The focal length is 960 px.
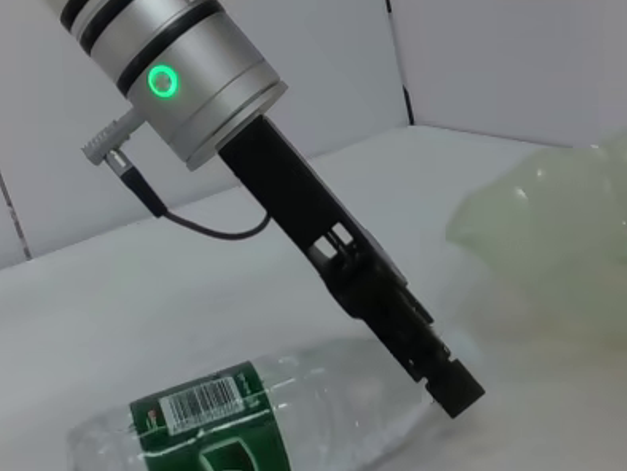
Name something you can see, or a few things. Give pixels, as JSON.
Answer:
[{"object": "clear bottle", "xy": [244, 465]}]

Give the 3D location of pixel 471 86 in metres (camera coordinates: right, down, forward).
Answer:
(0.143, -0.135, 0.878)

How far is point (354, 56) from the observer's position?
948 mm

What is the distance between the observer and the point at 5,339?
2.225 ft

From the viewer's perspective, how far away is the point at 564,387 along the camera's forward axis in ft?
1.468

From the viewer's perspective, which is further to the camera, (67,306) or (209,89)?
(67,306)

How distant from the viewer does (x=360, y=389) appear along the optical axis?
1.314 ft

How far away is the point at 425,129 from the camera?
0.963 meters

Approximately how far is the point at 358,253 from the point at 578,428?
0.438ft

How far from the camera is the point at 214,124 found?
0.347m

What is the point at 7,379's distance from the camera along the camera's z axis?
0.609m

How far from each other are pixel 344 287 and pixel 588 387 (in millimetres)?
147

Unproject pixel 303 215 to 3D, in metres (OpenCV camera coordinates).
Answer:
(-0.004, -0.007, 0.362)

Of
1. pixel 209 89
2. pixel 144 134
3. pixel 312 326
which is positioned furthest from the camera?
pixel 144 134

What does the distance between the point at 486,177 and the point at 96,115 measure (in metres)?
0.347

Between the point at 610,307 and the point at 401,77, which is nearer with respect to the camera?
the point at 610,307

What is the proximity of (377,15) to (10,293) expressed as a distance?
17.28 inches

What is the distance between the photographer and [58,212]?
86.6 centimetres
